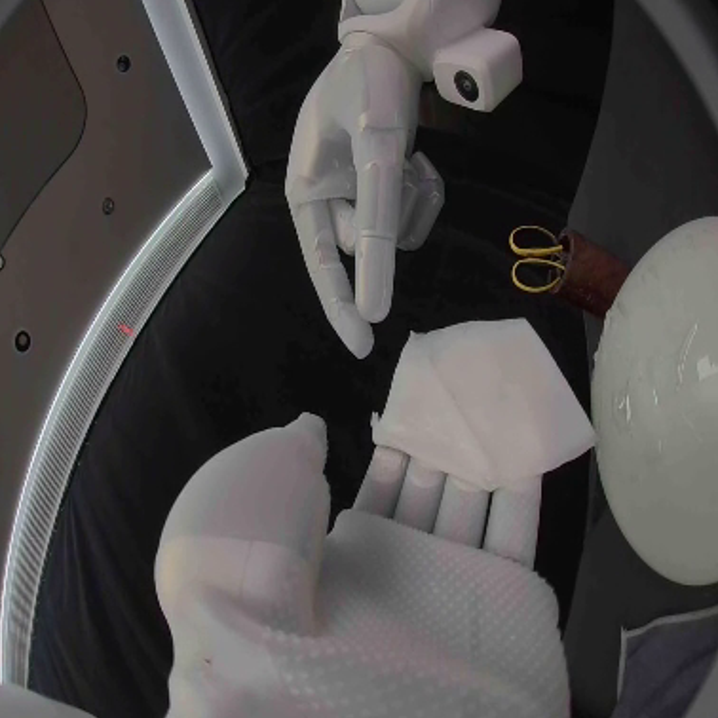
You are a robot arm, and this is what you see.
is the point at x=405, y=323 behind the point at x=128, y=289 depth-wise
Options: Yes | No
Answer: No
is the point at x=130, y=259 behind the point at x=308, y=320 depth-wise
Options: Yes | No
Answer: Yes
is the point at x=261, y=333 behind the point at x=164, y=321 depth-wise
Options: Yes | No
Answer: No
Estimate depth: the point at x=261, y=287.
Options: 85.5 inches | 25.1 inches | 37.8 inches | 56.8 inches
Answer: 37.8 inches
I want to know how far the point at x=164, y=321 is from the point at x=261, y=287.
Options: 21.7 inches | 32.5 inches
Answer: 21.7 inches
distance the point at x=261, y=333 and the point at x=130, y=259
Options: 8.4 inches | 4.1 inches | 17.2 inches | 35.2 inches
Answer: 35.2 inches
